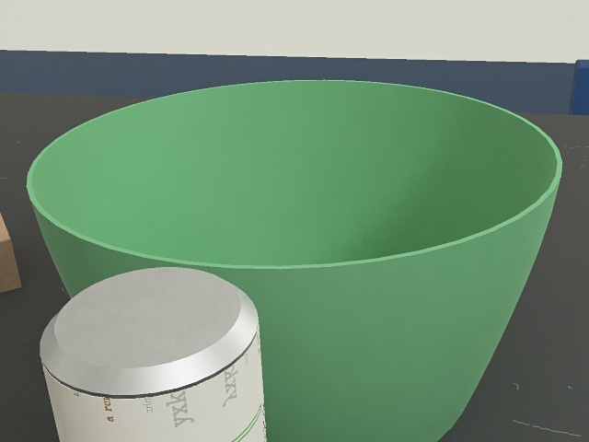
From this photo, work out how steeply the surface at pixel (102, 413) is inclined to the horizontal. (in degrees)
90°
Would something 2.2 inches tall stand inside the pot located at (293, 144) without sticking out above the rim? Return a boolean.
True
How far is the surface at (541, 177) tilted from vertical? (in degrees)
7°
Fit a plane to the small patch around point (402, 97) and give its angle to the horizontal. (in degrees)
84°
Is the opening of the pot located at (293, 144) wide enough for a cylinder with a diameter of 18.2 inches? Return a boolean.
False
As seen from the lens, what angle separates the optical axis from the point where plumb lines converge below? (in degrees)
65°
